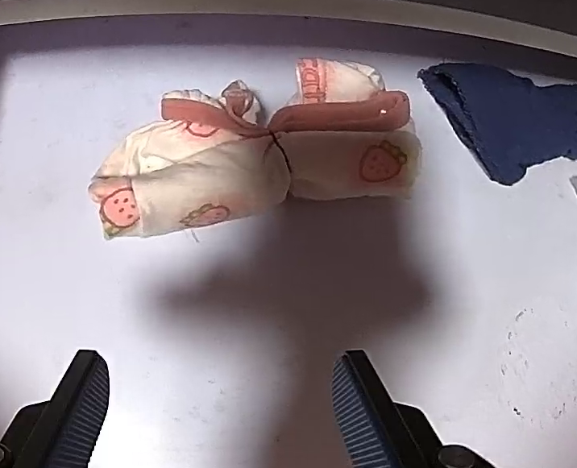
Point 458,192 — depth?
26.6 cm

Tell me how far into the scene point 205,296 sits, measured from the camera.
22.7 cm

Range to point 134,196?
18.6 cm

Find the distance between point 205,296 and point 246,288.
2.0 cm

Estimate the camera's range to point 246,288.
23.1 cm

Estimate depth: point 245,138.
21.1 cm

